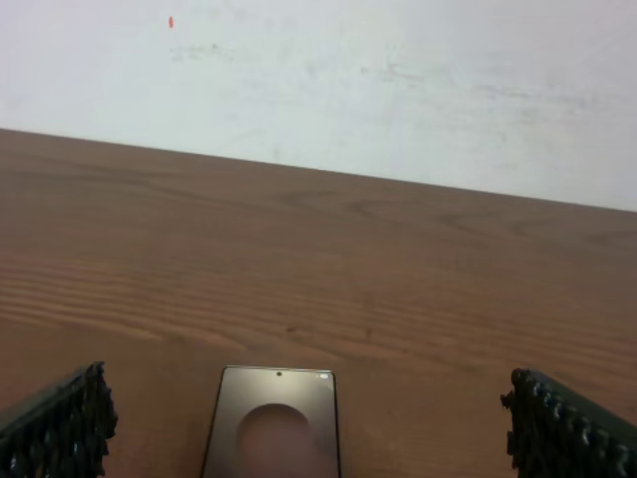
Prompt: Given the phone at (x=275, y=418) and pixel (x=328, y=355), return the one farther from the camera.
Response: Pixel (x=328, y=355)

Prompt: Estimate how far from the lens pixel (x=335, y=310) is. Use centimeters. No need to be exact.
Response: 37 cm

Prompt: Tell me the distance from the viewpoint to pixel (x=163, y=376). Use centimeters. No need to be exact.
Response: 29 cm

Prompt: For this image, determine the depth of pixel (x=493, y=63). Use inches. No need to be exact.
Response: 21 in

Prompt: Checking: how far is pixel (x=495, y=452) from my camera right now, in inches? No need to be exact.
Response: 11 in

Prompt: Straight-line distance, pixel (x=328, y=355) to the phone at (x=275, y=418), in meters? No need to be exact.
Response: 0.07 m

